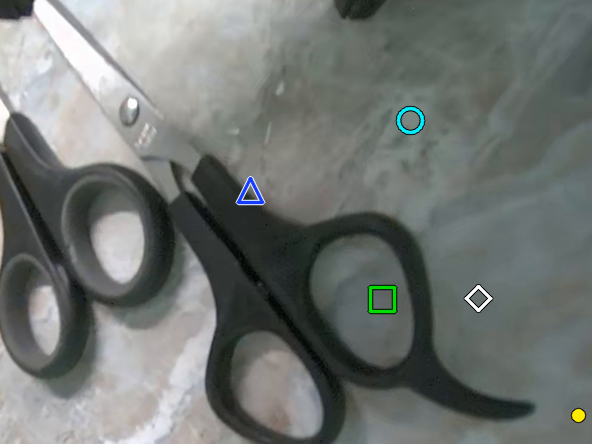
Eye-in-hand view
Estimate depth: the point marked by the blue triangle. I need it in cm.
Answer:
~11.4 centimetres.
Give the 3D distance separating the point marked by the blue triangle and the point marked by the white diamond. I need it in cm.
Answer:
~4.9 centimetres.
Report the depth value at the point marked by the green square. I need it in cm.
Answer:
~10.3 centimetres.
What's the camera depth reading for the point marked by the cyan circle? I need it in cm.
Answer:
~10.4 centimetres.
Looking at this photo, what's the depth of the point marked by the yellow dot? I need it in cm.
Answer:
~9.3 centimetres.
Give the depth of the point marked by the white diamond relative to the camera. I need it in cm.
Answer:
~9.8 centimetres.
